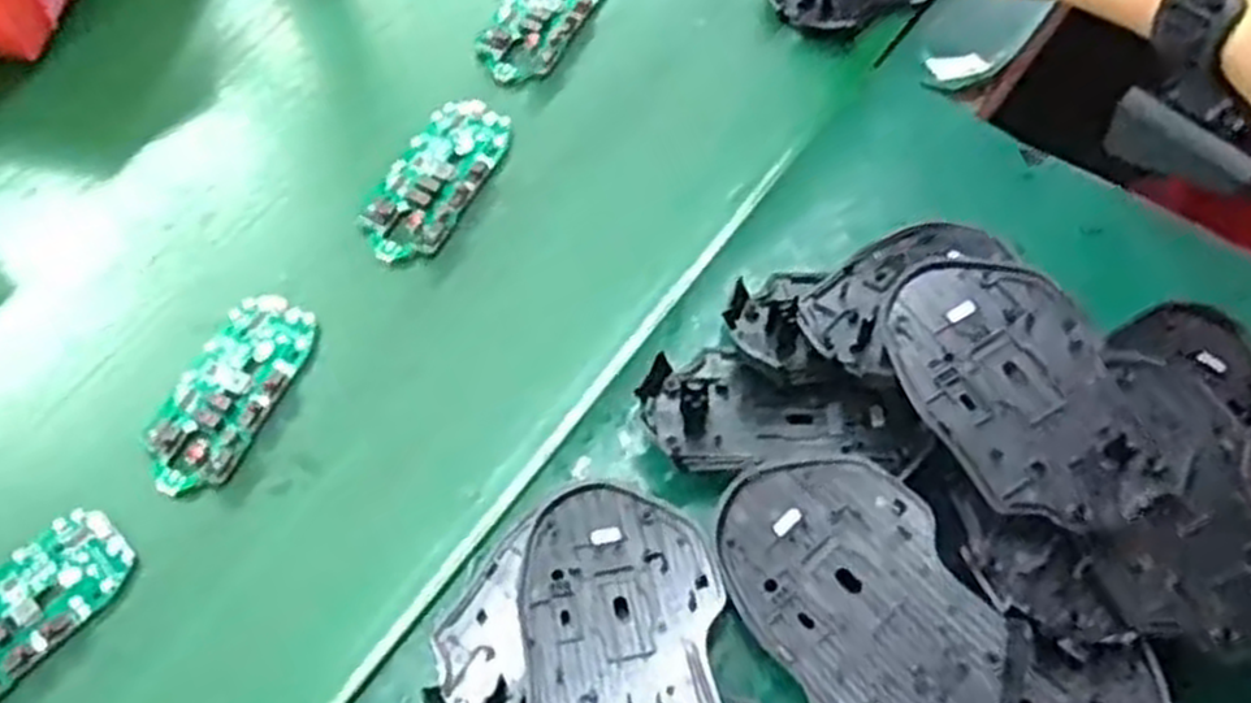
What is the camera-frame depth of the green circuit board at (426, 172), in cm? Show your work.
Opposite edges: (489, 105), (378, 261)
Real span across the view ≈ 9.3 cm
Span in pixels = sqrt((489 - 378)^2 + (261 - 105)^2) = 191 px
Focal length ≈ 1030 px
Distance = focal length * real span / span in pixels = 1030 * 9.3 / 191 = 50.2 cm
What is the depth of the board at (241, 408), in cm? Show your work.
Opposite edges: (291, 302), (160, 493)
Real span across the view ≈ 10.3 cm
Span in pixels = sqrt((291 - 160)^2 + (493 - 302)^2) = 232 px
Distance = focal length * real span / span in pixels = 1030 * 10.3 / 232 = 45.7 cm
